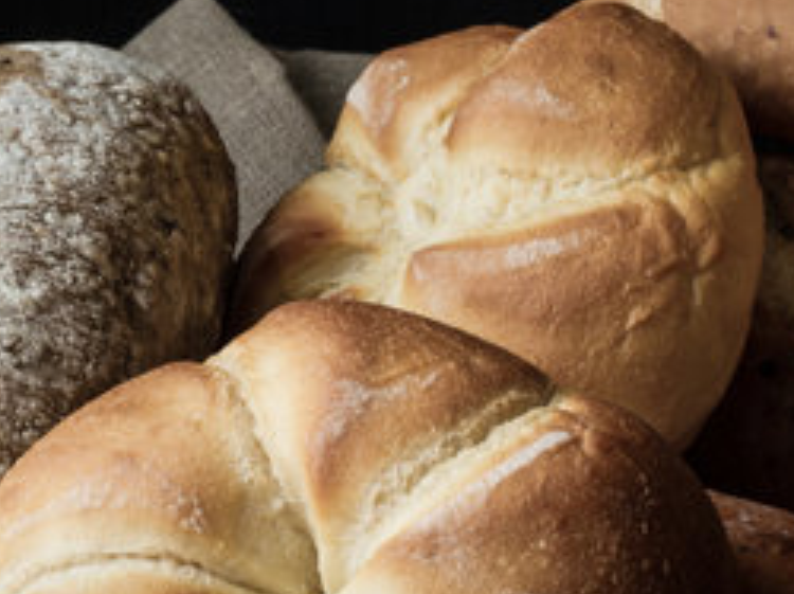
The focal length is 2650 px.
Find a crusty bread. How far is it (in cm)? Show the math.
Pixel: (541, 204)
Edges: (300, 185), (757, 243)
Size in the image = √((757 − 300)² + (243 − 185)²) = 461 px
Physical size ≈ 9.5 cm
Depth = focal length × physical size ÷ size in the image = 2650 × 9.5 ÷ 461 = 54.6 cm
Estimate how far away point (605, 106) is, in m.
0.545
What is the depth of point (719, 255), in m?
0.538
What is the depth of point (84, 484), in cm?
46.1
